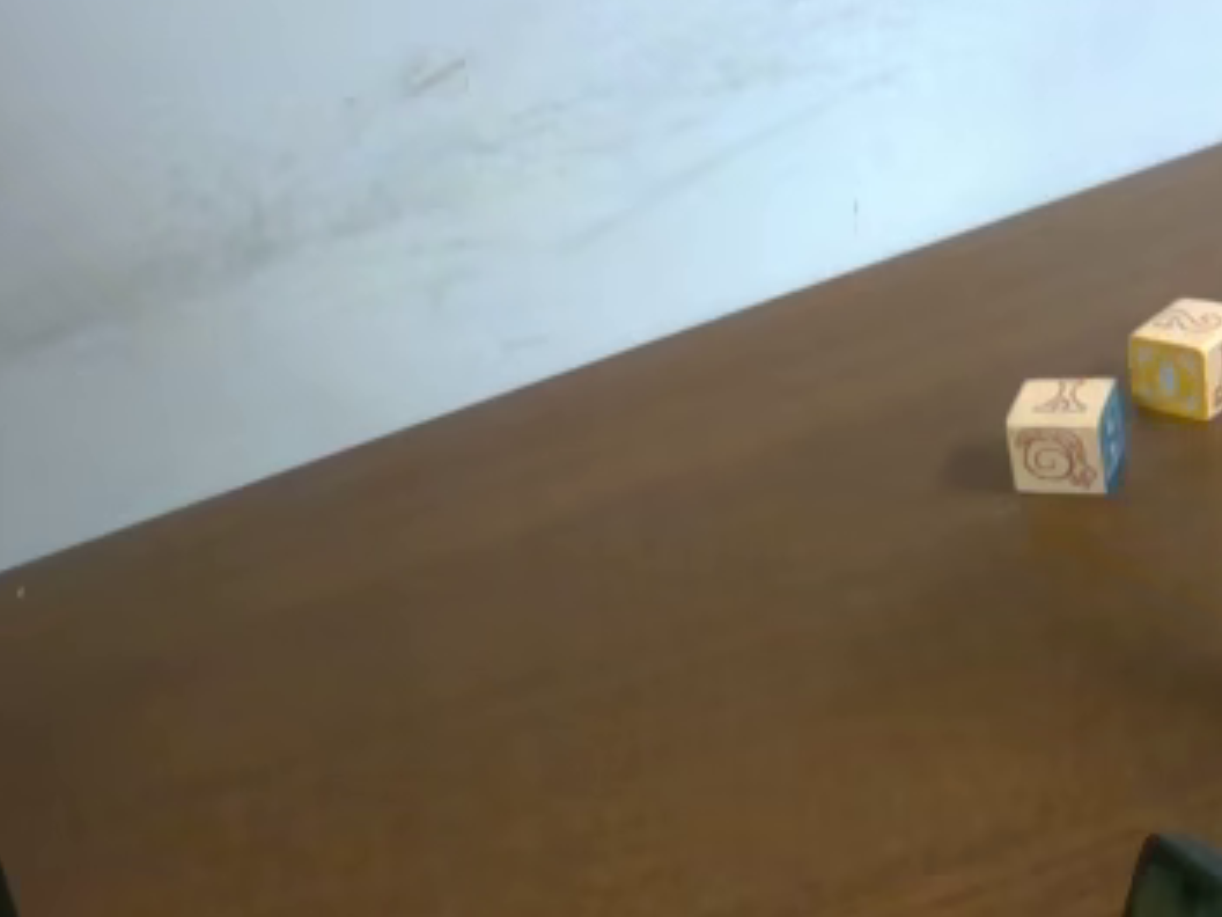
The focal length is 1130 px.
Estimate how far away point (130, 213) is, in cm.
57.6
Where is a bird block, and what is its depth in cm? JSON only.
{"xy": [1195, 345], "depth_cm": 38.6}
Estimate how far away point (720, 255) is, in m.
0.604
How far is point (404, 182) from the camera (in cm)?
57.6
